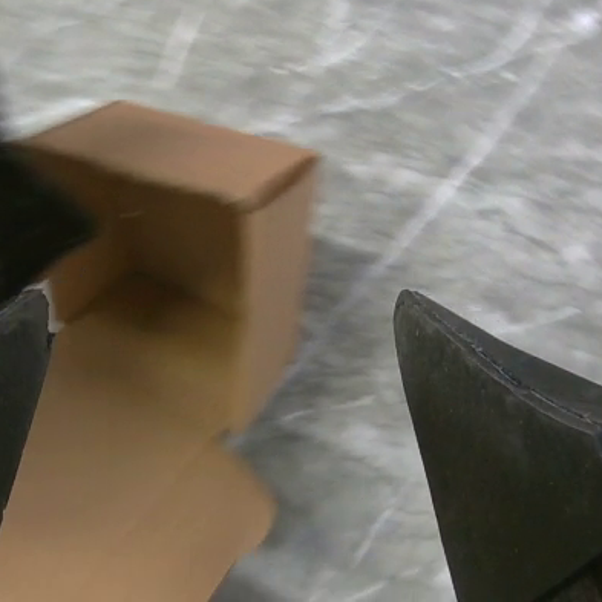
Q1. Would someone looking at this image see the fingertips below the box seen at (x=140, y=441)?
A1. no

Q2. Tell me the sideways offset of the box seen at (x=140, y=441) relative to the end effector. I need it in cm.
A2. left: 4 cm

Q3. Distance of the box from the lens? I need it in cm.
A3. 26 cm

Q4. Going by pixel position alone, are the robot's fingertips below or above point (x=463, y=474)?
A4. above

